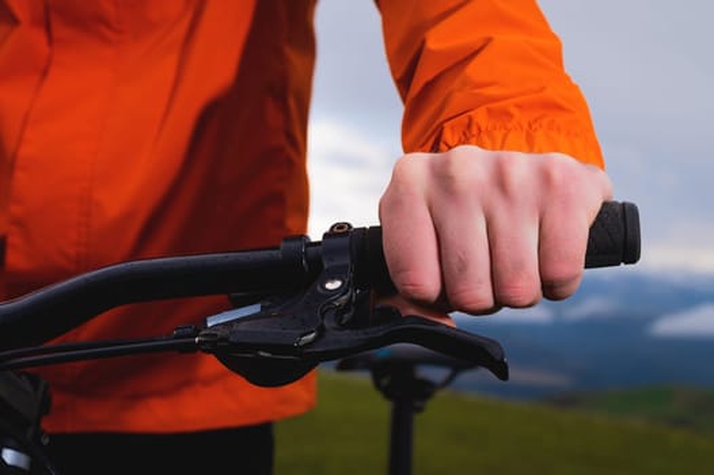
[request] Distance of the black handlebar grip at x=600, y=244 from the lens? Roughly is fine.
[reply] 597 mm.
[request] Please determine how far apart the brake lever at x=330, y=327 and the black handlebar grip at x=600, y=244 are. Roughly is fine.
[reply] 128 mm.
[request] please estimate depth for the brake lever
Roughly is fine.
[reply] 585 mm.
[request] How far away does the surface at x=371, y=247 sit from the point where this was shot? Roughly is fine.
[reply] 612 mm.
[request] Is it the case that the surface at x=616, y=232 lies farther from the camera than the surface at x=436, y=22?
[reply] No.
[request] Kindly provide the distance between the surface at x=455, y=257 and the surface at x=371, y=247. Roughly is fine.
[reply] 48 mm.
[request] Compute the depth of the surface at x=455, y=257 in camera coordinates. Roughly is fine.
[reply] 582 mm.
